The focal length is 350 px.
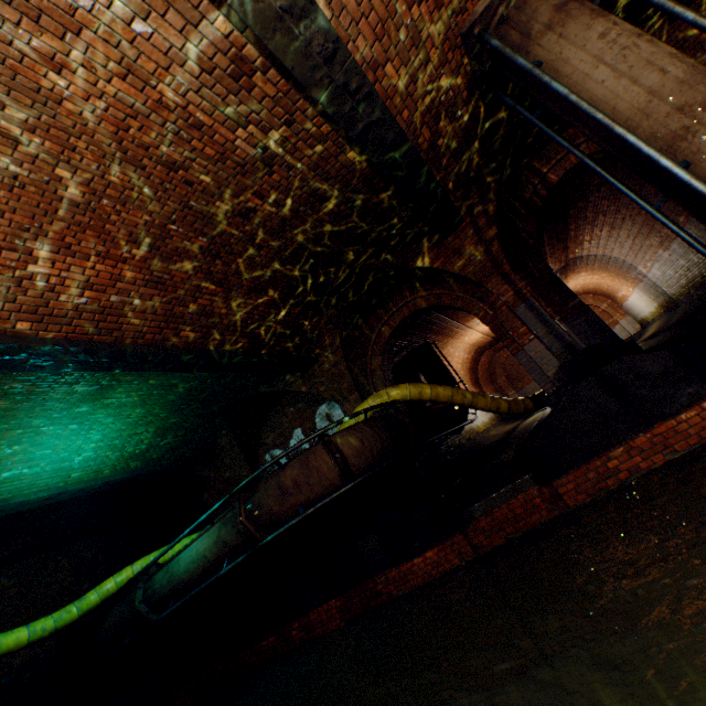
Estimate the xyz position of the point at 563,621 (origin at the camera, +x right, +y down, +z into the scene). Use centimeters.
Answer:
(340, 435, 571)

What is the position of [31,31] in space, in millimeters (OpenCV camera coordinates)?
(-2505, -2505, 2750)

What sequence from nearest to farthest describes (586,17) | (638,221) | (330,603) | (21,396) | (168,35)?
(168,35)
(586,17)
(21,396)
(330,603)
(638,221)

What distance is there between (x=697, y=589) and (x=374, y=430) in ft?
16.5

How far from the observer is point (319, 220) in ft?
19.8

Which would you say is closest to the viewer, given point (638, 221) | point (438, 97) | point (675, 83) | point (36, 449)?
point (675, 83)

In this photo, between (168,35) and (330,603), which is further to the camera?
(330,603)

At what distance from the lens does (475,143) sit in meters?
6.50

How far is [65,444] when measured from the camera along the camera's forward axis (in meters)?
7.36

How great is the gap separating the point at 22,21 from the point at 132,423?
24.0 ft

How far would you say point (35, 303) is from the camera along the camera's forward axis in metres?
4.39

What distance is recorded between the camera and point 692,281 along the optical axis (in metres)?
12.6

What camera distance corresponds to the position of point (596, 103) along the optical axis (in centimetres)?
411

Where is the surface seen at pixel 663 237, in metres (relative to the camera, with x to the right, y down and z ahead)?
(10.41, -3.86, 11.83)

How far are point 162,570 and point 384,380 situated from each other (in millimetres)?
6942

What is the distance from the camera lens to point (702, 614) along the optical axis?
475 centimetres

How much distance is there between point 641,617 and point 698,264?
37.5ft

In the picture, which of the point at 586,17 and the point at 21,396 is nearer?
the point at 586,17

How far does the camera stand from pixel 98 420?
7398 millimetres

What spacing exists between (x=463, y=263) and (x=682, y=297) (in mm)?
12281

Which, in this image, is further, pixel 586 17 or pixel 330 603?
pixel 330 603

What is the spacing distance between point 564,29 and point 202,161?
4.59 metres

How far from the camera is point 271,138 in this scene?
14.2 feet
